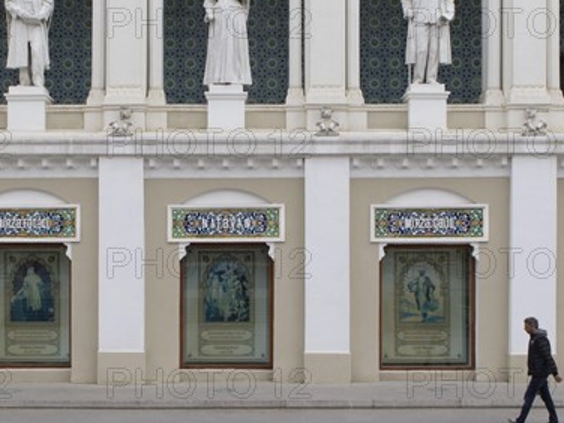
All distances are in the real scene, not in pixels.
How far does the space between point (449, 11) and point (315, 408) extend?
24.7 ft

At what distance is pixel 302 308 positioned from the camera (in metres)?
22.4

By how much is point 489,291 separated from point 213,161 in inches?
211

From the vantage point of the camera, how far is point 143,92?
22.5 m

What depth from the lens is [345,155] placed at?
22.1 metres

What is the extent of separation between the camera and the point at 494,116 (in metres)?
22.7

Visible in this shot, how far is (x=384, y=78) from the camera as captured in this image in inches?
1019

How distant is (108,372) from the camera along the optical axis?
72.6 feet

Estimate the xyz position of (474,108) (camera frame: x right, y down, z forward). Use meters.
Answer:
(3.44, -1.83, 22.80)

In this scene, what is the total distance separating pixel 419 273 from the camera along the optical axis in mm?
22902

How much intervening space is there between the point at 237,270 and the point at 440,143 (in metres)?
4.23

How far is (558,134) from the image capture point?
73.6 feet

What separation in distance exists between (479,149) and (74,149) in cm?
703

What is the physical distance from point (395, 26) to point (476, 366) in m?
7.38

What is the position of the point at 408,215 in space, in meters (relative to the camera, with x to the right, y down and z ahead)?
(2.23, 0.07, 22.45)

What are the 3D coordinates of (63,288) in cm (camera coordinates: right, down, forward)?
(-389, 138, 2270)

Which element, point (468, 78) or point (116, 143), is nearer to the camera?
point (116, 143)

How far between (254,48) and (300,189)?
15.1 feet

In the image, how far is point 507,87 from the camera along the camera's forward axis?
22.9m
